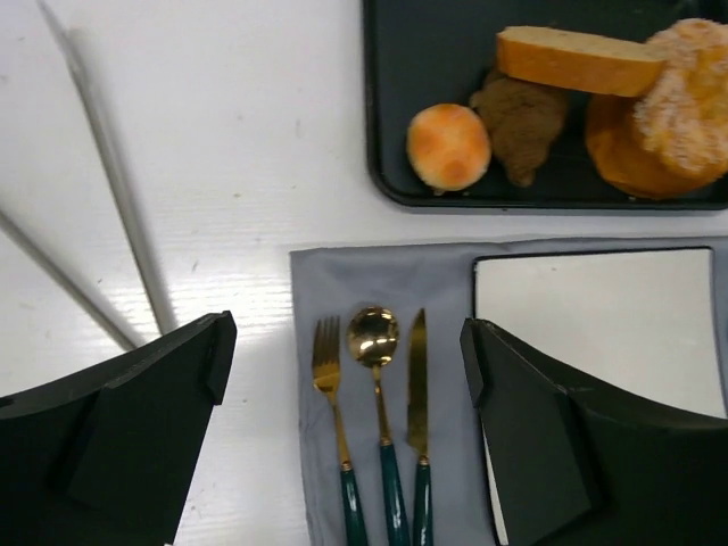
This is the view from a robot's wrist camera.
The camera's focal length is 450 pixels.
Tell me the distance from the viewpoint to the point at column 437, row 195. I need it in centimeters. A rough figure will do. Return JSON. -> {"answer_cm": 35}
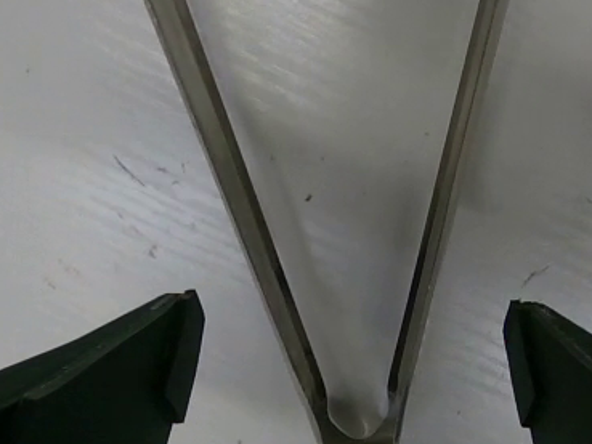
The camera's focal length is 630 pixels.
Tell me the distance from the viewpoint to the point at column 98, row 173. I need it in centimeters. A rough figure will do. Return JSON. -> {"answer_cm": 18}
